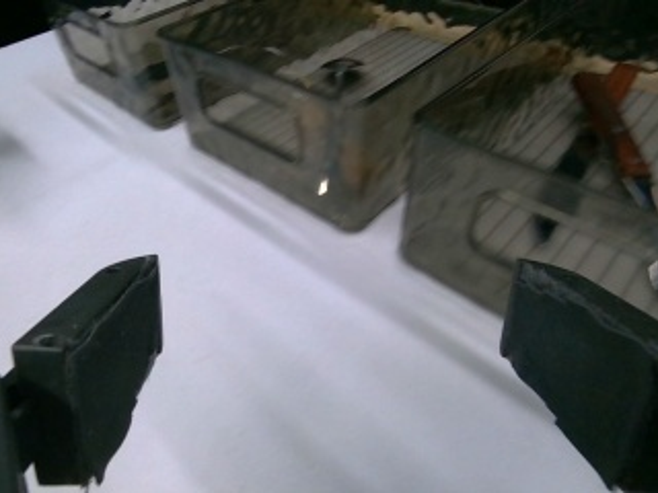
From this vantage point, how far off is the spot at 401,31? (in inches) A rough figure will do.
approx. 17 inches
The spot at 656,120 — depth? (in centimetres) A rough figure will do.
approx. 31 centimetres
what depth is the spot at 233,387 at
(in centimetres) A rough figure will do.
approx. 18 centimetres
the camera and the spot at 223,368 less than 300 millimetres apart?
yes
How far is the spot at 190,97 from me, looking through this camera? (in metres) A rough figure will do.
approx. 0.27 metres
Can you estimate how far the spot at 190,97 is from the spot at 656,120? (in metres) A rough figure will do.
approx. 0.30 metres
